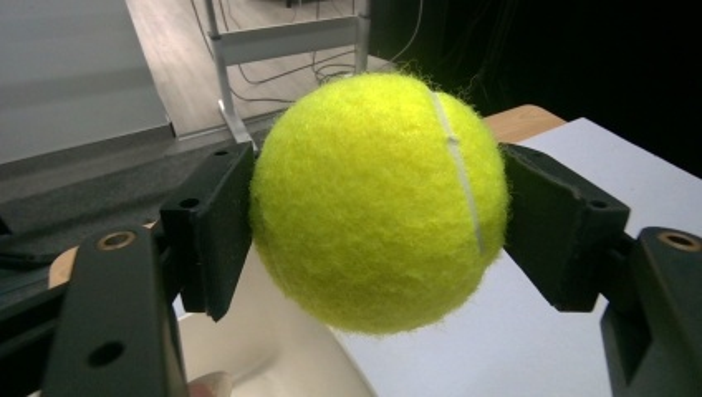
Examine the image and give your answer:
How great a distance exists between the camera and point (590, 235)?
0.244 feet

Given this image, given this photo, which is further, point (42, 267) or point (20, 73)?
point (20, 73)

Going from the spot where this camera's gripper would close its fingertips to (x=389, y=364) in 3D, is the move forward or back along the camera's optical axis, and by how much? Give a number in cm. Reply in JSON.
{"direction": "forward", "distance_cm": 19.1}

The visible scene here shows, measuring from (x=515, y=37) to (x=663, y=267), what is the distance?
5.342ft

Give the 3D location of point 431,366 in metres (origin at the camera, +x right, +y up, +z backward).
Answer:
(0.068, -0.141, -0.301)

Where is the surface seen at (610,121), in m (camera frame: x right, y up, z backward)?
(0.872, 0.260, -1.197)

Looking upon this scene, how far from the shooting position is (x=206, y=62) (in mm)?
2334

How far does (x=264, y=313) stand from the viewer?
0.259m

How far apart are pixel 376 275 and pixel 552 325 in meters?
0.345

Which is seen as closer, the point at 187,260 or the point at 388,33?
the point at 187,260

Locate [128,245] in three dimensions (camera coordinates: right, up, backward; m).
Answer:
(-0.043, -0.009, -0.069)

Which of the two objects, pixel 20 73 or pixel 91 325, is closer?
pixel 91 325

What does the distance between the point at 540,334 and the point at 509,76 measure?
56.68 inches

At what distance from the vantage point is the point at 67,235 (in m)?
1.256

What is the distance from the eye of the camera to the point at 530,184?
0.289ft

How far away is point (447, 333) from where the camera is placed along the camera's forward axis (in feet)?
1.060

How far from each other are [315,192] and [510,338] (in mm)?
325

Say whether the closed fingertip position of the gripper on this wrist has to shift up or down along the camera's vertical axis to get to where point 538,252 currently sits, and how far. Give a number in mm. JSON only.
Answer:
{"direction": "down", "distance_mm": 18}

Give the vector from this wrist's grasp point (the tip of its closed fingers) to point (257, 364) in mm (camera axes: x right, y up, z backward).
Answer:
(-80, -139, -182)

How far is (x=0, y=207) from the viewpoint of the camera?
1.325 meters

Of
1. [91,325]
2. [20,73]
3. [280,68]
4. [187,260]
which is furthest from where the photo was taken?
[280,68]

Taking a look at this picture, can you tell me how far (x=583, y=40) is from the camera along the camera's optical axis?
120.9cm

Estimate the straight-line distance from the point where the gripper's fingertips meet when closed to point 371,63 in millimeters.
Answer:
2389

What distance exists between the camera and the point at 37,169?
1466mm

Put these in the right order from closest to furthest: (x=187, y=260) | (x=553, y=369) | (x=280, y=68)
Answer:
(x=187, y=260) → (x=553, y=369) → (x=280, y=68)

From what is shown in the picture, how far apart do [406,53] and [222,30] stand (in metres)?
1.545

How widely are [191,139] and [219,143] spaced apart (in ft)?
0.458
